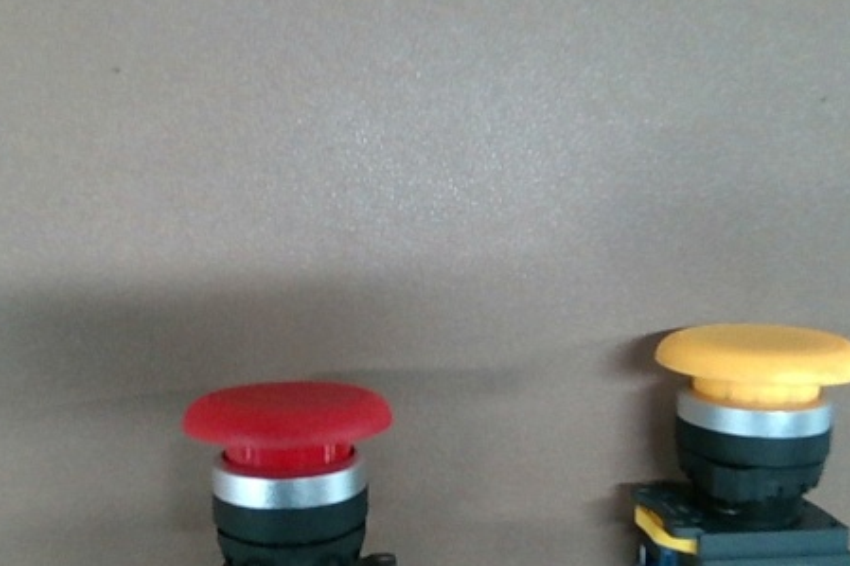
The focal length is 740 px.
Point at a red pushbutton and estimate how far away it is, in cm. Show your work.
Pixel: (277, 428)
Edge pixels: (184, 429), (381, 429)
Apparent span = 381 - 184 = 197 px
Physical span: about 3.5 cm
Distance from the camera = focal length * physical span / apparent span = 740 * 3.5 / 197 = 13.1 cm
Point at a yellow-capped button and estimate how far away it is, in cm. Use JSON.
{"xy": [744, 366], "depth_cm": 14.0}
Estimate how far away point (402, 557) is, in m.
0.171
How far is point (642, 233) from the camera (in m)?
0.161
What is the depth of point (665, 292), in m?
0.163
